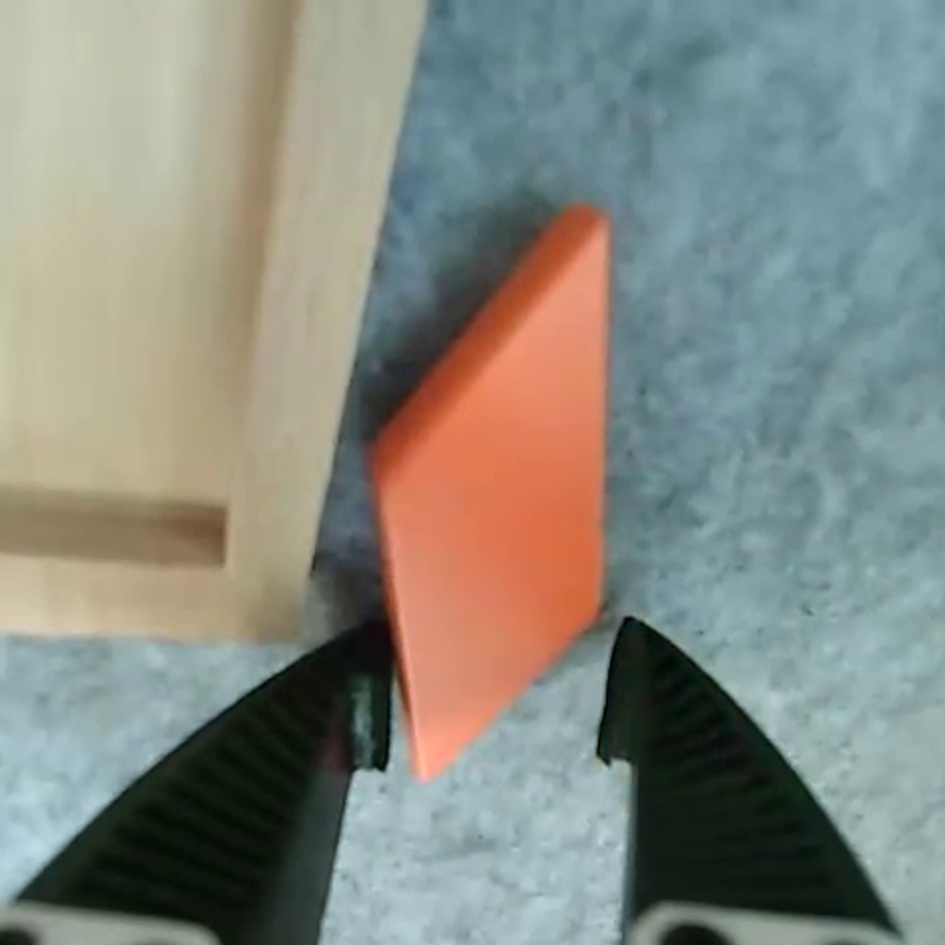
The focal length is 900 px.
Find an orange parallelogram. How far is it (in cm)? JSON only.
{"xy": [500, 512], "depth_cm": 10.1}
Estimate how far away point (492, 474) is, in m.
0.10
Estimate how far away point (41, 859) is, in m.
0.12
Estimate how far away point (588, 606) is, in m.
0.11
